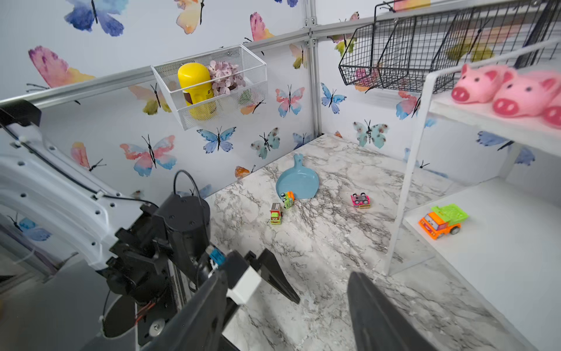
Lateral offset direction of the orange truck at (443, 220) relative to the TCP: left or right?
I'm going with right.

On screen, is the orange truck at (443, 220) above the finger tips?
Yes.

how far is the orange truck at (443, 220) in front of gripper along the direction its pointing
Approx. 15.0 cm.

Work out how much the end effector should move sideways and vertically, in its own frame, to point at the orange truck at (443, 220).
It's 21.5 cm to the right and 8.1 cm down in the gripper's frame.

